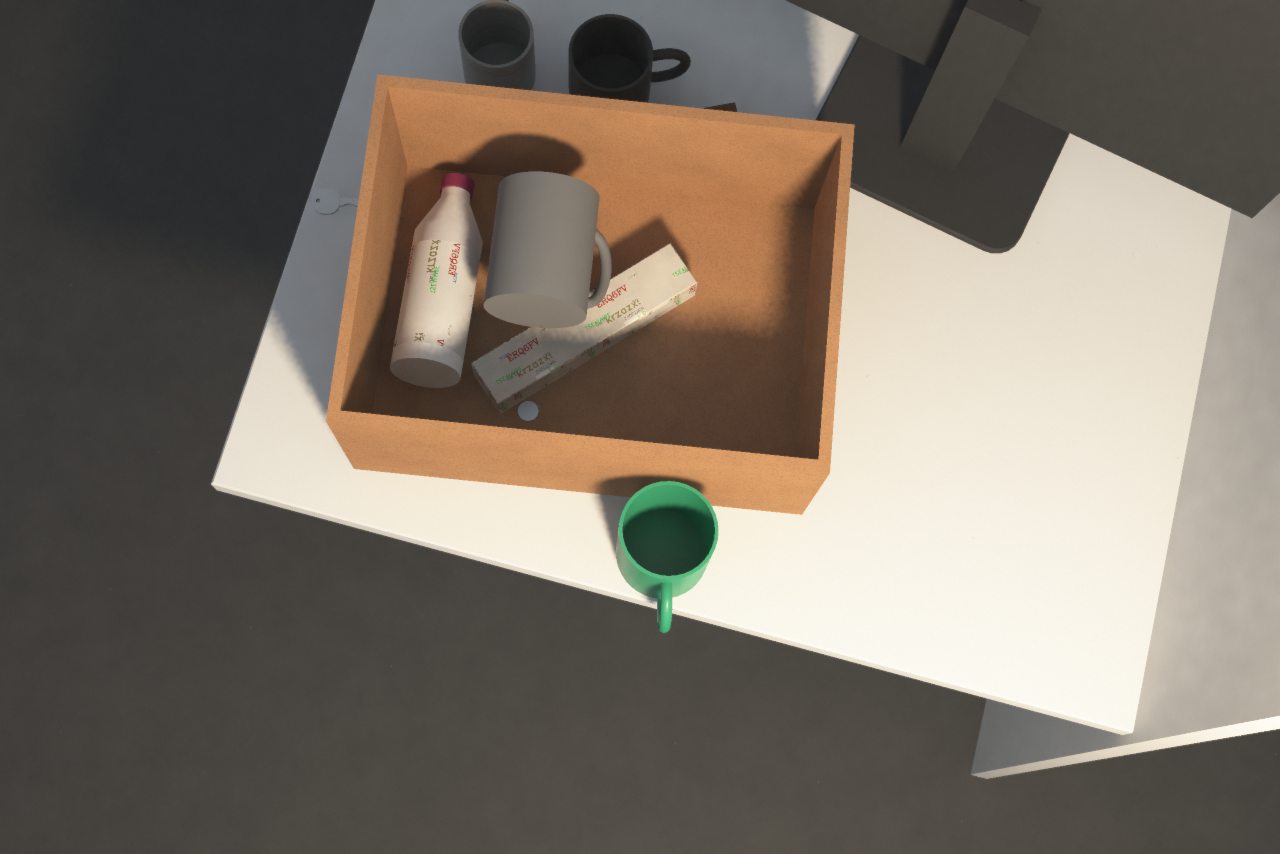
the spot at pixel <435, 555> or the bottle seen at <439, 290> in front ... the bottle seen at <439, 290>
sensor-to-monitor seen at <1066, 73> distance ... 1.37 m
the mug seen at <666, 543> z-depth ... 1.47 m
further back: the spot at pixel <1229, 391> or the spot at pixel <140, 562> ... the spot at pixel <140, 562>
